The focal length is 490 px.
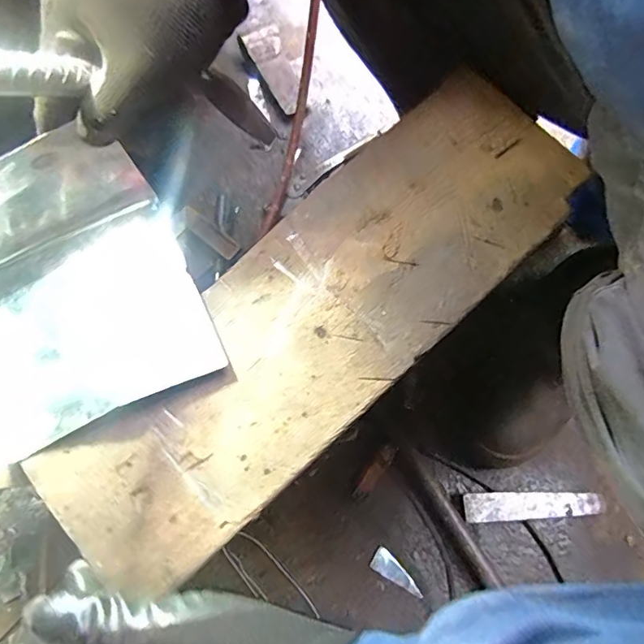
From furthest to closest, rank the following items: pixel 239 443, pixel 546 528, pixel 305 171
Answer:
pixel 305 171 → pixel 546 528 → pixel 239 443

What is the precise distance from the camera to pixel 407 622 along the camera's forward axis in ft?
1.84

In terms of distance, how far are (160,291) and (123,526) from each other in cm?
18.0

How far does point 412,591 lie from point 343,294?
0.40m

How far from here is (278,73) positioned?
0.80m

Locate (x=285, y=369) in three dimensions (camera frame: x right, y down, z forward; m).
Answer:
(-0.027, 0.035, 0.360)

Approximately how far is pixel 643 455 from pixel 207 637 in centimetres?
22.9

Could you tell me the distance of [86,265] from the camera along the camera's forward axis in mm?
385

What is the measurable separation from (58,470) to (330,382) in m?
0.20

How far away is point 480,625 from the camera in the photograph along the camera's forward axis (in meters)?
0.24

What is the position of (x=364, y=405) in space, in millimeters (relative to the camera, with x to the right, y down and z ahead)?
(30, 60, 354)

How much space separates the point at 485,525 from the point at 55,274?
0.54 metres

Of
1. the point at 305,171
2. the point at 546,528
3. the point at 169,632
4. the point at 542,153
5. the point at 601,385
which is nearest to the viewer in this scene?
the point at 169,632

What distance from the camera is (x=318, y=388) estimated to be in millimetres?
356

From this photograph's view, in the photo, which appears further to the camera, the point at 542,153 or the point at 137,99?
the point at 542,153

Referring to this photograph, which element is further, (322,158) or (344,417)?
(322,158)

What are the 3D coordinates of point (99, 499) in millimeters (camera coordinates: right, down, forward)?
(-150, 120, 329)

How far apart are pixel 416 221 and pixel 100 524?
32.1cm

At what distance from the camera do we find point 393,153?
16.55 inches

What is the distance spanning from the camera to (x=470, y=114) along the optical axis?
0.43 metres

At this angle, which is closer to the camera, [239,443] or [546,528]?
[239,443]

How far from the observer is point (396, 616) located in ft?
1.86

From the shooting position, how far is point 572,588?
0.866ft
